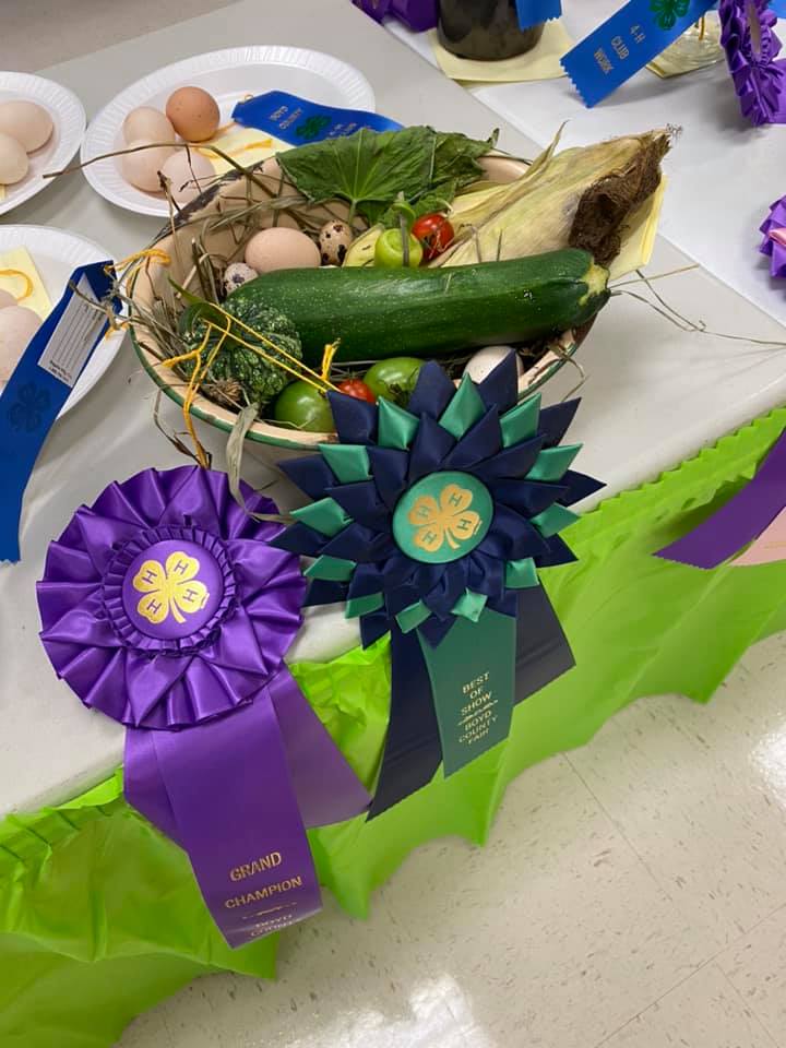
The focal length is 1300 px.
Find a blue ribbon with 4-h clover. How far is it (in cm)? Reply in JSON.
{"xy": [444, 557], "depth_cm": 80.4}
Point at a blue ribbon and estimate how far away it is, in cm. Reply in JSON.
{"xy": [305, 119], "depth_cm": 114.0}
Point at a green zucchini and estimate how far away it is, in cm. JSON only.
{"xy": [432, 305], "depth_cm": 85.2}
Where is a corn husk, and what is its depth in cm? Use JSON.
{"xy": [561, 203], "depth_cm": 88.2}
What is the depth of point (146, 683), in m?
0.786
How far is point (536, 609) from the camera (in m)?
0.932
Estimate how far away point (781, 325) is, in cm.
100.1
